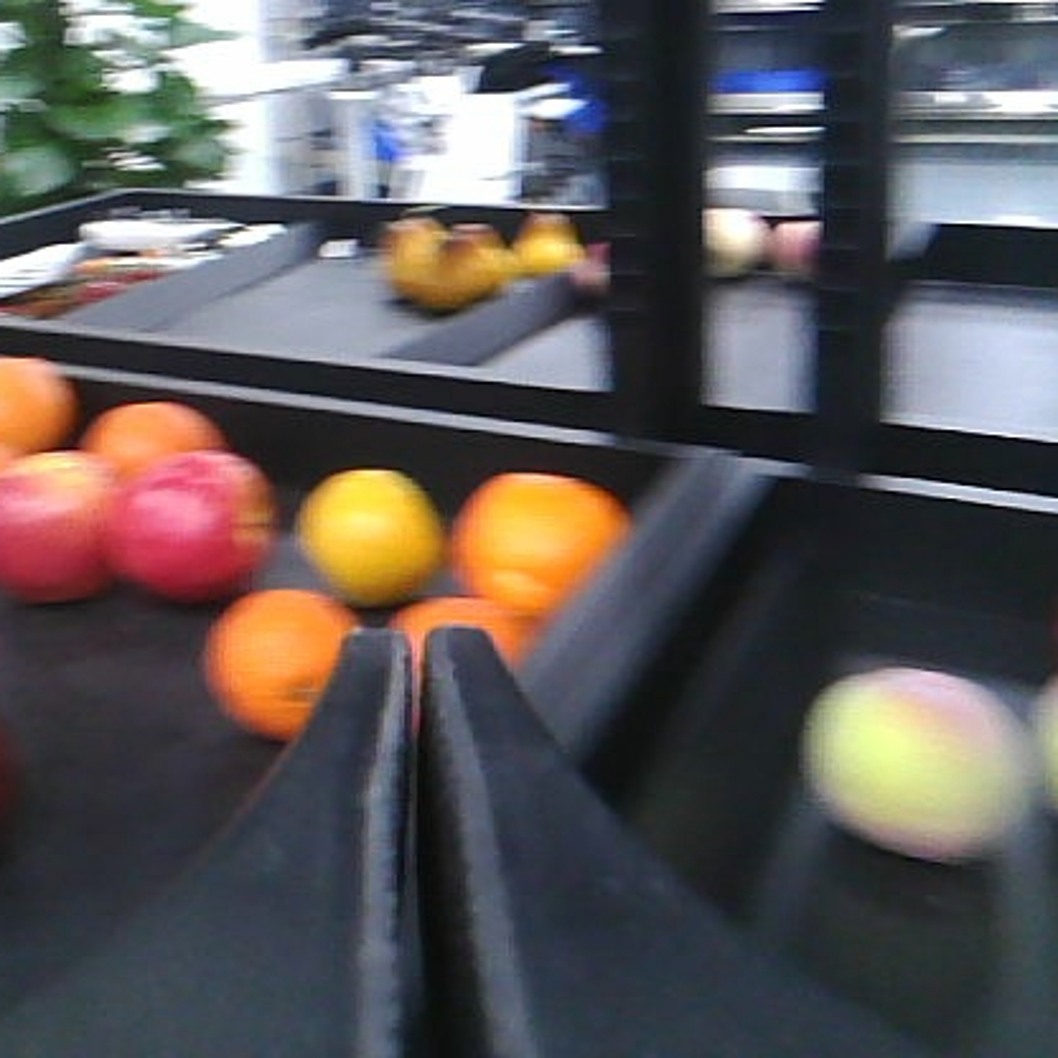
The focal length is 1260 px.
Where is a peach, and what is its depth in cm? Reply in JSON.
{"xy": [916, 764], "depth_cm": 51.3}
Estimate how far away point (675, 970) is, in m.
0.07
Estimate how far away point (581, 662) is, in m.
0.56
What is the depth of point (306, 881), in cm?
7.5
